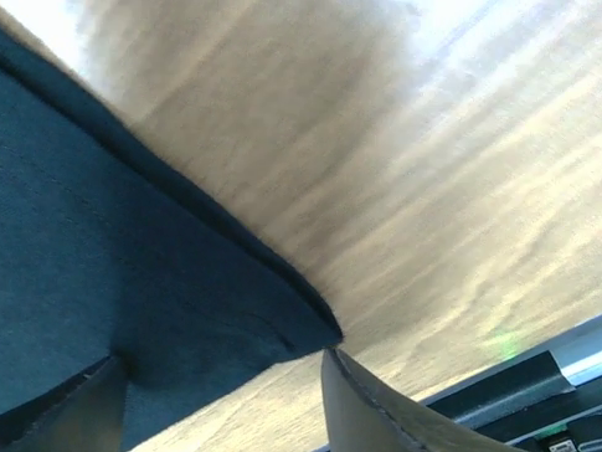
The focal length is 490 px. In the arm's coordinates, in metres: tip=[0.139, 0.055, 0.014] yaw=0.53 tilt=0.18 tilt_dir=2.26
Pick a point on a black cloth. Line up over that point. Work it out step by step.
Black cloth: pixel (20, 245)
Where the gripper would land: (222, 362)
Error right in the image ≈ -0.048 m
Error up in the image ≈ 0.045 m
Image right, in the arm's axes = (cos(yaw), sin(yaw)) = (cos(0.53), sin(0.53)) = (0.863, 0.506)
Image up, in the arm's axes = (-sin(yaw), cos(yaw)) = (-0.506, 0.863)
Move = error right × image right + error up × image up = -0.048 × (0.863, 0.506) + 0.045 × (-0.506, 0.863) = (-0.064, 0.015) m
Goal = tip + move = (0.139, 0.055) + (-0.064, 0.015) = (0.075, 0.070) m
Length of the move = √((-0.064)² + 0.015²) = 0.066 m
Already lined up (within 0.02 m)? 0.066 ≥ 0.02, so no
